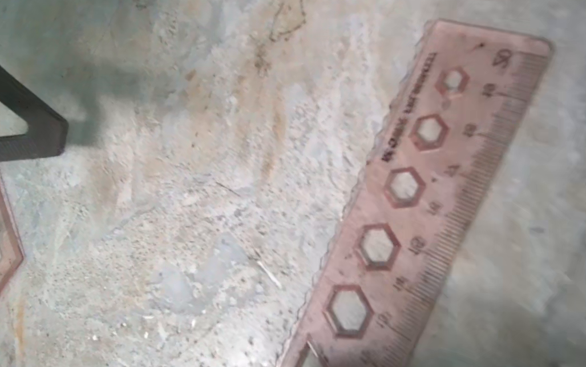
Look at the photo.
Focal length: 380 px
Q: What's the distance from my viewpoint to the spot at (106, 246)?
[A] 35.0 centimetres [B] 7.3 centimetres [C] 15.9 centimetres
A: [C]
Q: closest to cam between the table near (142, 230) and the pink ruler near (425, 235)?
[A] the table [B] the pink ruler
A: [B]
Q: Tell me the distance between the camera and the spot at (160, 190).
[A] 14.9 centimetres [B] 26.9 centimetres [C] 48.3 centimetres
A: [A]
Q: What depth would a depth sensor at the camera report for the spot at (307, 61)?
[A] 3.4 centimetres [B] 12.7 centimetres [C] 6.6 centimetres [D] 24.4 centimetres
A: [B]
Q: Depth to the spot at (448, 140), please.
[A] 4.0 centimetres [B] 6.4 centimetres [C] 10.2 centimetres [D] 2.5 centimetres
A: [C]
